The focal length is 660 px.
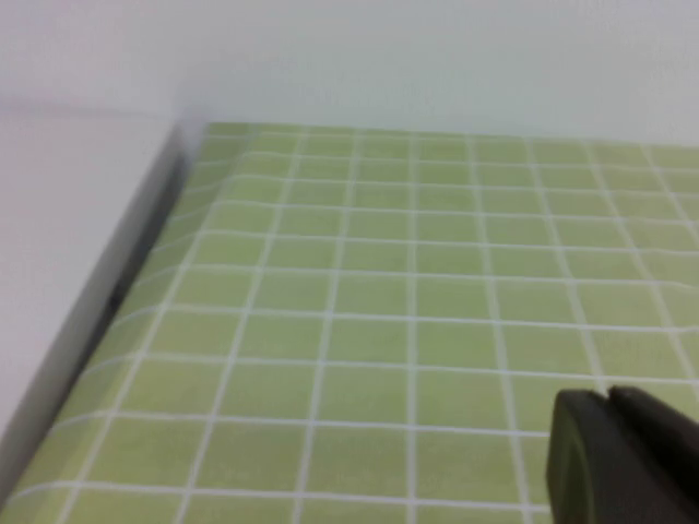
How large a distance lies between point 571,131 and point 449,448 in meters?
0.40

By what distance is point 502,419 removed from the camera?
33.6 centimetres

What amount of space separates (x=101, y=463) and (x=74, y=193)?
0.26m

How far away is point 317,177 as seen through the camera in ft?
1.80

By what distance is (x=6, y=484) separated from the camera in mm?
319

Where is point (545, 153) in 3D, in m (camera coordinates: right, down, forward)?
(0.171, -0.102, 0.591)

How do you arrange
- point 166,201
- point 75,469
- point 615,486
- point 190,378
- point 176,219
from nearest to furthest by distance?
point 615,486 < point 75,469 < point 190,378 < point 176,219 < point 166,201

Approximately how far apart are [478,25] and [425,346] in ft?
1.05

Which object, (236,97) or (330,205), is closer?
(330,205)

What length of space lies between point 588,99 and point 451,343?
0.33 meters

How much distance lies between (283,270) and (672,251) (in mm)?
267

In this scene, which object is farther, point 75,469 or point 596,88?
point 596,88

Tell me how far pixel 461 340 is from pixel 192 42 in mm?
374

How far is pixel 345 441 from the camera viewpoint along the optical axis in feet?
1.06

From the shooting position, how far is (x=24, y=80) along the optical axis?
0.61 m

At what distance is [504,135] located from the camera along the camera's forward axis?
62.1 cm

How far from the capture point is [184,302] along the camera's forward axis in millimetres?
408

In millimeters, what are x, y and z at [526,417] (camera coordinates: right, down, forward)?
(88, 76, 337)

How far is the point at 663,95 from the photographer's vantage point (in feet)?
1.94

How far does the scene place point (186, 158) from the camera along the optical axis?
2.101 ft

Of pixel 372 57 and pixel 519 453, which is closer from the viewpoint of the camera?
pixel 519 453

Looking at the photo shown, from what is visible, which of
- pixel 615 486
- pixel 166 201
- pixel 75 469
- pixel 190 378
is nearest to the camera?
pixel 615 486

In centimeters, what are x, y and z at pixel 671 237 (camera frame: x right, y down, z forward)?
(22.7, -2.2, 47.7)
